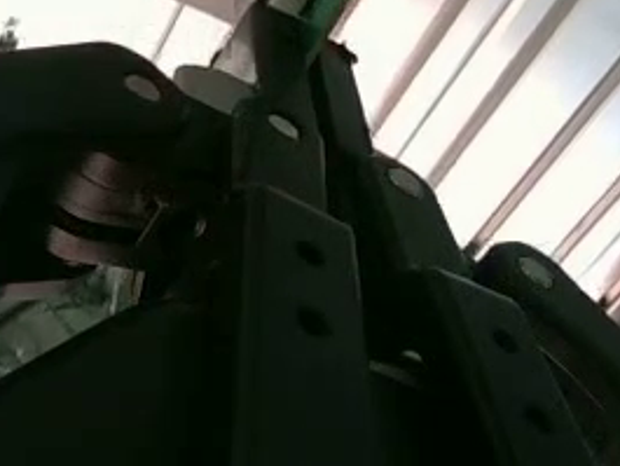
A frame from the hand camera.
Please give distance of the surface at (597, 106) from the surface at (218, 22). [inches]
6.8 inches
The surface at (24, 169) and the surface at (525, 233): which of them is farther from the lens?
The surface at (525, 233)
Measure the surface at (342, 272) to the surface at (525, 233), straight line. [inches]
14.9 inches
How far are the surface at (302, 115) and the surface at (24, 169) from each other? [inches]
1.7 inches
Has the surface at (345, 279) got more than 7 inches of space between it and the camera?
No
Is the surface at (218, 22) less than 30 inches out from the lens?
Yes
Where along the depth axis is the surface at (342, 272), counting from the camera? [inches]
3.8 inches
